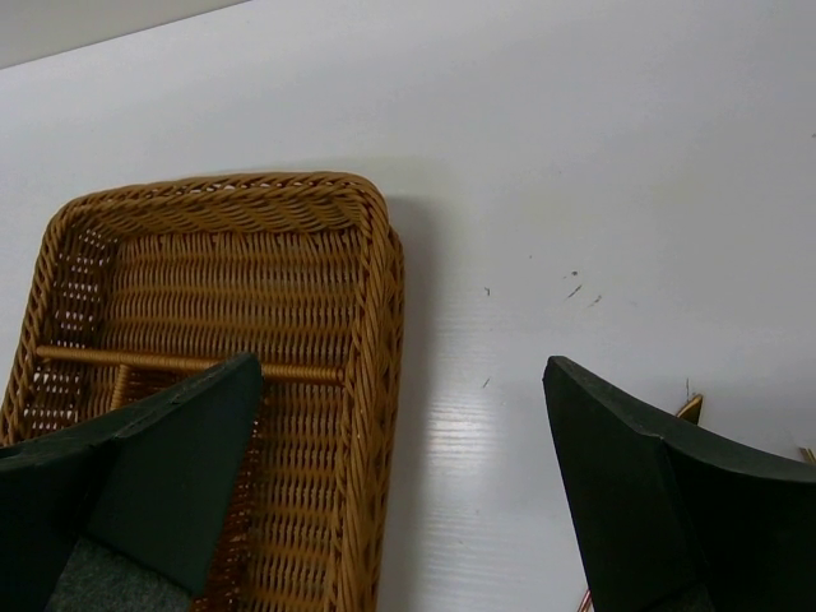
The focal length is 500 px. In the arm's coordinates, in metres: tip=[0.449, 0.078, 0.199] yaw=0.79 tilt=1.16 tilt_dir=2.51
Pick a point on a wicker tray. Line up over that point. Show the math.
Wicker tray: pixel (162, 279)
Spot straight below the gripper: (505, 405)
Offset right in the image ≈ -0.273 m
Offset up in the image ≈ 0.105 m
Image right, in the arm's axes = (cos(yaw), sin(yaw)) = (cos(0.79), sin(0.79)) = (0.704, 0.710)
Image up, in the arm's axes = (-sin(yaw), cos(yaw)) = (-0.710, 0.704)
Move = offset right × image right + offset up × image up = -0.273 × (0.704, 0.710) + 0.105 × (-0.710, 0.704) = (-0.267, -0.120) m
Goal = tip + move = (0.449, 0.078) + (-0.267, -0.120) = (0.182, -0.042) m
Length of the move = √((-0.267)² + (-0.120)²) = 0.293 m
Lined up before moving (within 0.02 m)? 0.293 ≥ 0.02, so no
